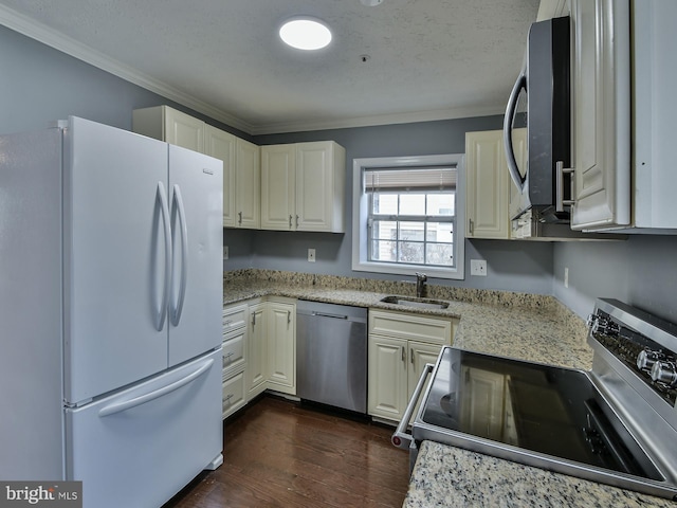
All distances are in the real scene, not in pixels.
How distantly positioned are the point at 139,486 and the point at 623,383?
1.87 m

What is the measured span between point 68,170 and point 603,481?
1.78 m

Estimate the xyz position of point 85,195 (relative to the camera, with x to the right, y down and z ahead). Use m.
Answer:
(-0.95, -0.22, 1.27)

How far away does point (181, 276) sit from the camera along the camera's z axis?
1.64 metres

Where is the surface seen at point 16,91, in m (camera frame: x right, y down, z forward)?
(-1.59, -0.80, 1.68)

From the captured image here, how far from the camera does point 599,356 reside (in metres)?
1.07

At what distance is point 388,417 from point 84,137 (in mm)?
2379

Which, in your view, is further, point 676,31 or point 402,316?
point 402,316

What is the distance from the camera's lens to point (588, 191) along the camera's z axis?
62 cm

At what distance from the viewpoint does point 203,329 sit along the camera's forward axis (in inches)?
72.5

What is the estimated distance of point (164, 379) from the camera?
5.26ft

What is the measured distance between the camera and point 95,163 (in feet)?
4.27

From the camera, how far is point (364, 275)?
308 cm

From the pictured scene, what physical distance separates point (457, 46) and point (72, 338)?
223 centimetres

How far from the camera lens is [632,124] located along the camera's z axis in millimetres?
503

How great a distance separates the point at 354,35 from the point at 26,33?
1.64m

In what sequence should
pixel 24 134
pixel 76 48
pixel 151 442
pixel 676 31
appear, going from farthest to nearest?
pixel 76 48 → pixel 151 442 → pixel 24 134 → pixel 676 31

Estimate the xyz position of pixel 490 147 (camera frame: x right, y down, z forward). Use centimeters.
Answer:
(106, -74, 238)

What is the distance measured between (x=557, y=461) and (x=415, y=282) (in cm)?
219

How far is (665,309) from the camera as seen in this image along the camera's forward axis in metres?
0.95

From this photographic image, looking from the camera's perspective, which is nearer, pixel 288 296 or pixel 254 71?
pixel 254 71

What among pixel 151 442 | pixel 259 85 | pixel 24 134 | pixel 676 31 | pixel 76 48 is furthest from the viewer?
pixel 259 85

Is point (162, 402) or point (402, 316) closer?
point (162, 402)
